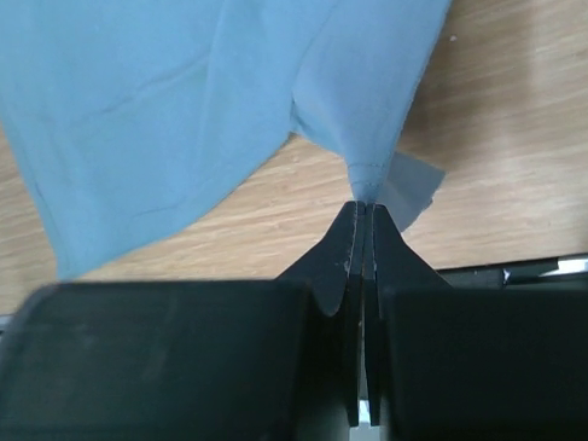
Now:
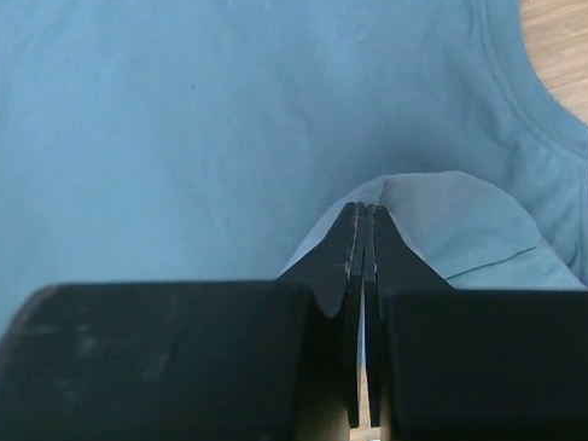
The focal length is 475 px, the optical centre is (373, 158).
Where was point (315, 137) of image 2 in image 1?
out of view
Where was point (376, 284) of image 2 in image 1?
on the gripper
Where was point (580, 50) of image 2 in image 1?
out of view
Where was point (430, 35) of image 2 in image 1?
out of view
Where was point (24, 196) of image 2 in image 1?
out of view
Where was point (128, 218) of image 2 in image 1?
out of view
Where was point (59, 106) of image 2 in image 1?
out of view
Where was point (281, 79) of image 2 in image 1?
out of view
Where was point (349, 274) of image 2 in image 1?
on the gripper
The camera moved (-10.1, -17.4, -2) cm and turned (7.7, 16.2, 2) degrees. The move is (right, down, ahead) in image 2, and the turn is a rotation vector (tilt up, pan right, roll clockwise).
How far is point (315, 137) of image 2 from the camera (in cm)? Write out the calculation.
In image 1: out of view, so can't triangulate
Estimated depth: about 35.2 cm
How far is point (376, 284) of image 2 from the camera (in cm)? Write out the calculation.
In image 1: it moves with the camera, so can't triangulate
Estimated depth: about 8.4 cm
